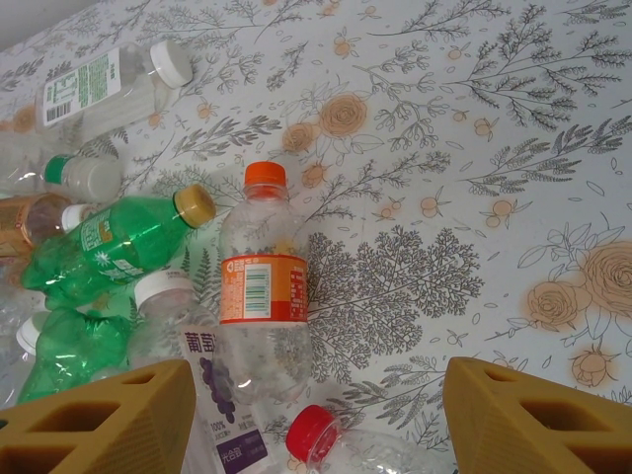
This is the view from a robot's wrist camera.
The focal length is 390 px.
Which of the green bottle located at 130,239 or the white-capped bottle located at 119,88 would a wiper moving downward from the image's top border reach sooner? -> the white-capped bottle
Would the green bottle located at 130,239 be in the half of this photo touching the neighbouring image if the neighbour went on the right? -> no
